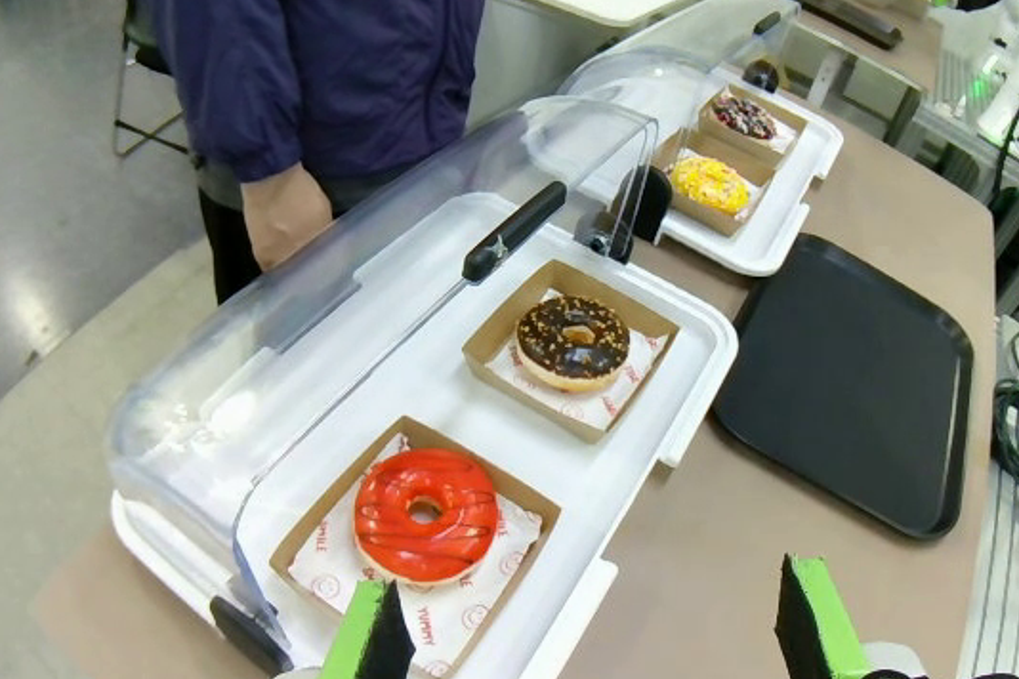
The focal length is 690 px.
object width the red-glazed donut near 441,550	9.1 cm
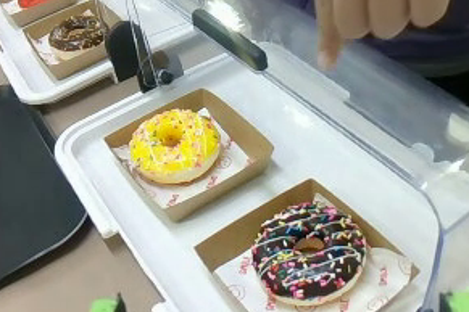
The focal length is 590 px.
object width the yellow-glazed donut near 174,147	9.2 cm
